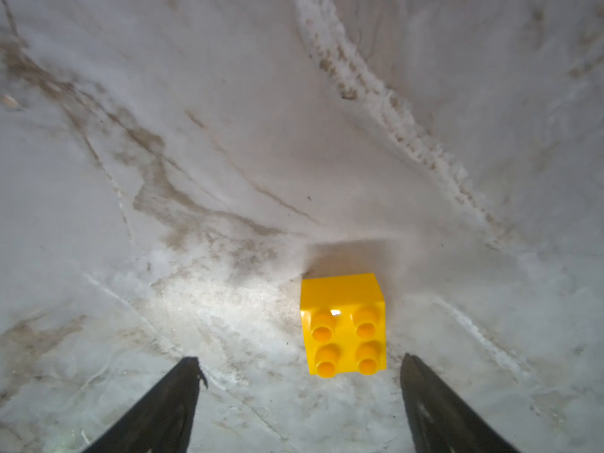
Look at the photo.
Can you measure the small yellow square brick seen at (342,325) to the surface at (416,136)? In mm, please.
70mm.
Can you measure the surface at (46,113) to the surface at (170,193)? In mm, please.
49mm.
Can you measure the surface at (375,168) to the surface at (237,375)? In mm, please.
119mm.
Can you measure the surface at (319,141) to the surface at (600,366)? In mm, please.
170mm.
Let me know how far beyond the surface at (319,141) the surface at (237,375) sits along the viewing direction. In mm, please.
42mm.
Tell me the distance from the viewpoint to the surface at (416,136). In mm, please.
90mm.
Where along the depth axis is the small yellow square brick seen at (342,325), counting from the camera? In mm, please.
96mm.
